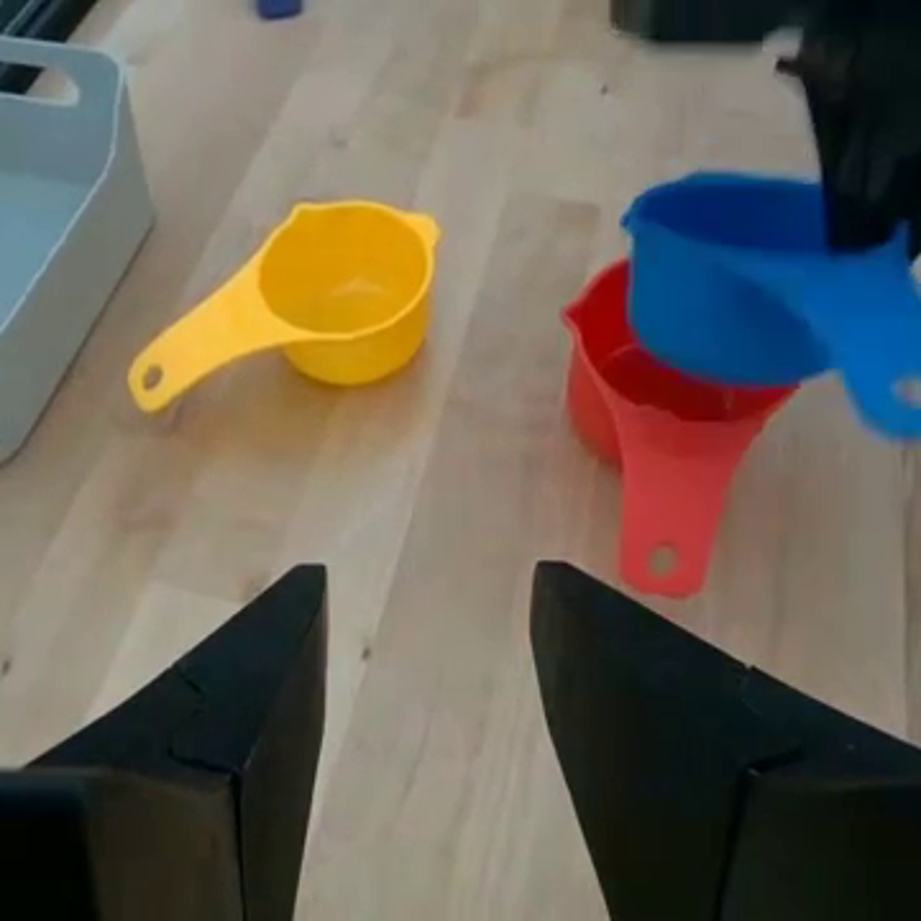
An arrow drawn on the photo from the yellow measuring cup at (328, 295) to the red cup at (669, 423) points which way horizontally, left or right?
right

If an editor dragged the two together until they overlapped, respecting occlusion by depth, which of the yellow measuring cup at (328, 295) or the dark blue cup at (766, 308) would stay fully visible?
the dark blue cup

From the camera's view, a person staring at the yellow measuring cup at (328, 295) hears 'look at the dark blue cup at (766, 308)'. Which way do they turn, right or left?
right

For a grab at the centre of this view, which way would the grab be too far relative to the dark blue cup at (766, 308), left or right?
left

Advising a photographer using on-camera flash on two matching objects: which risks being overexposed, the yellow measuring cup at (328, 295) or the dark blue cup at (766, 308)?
the dark blue cup

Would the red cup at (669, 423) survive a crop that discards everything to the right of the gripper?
no

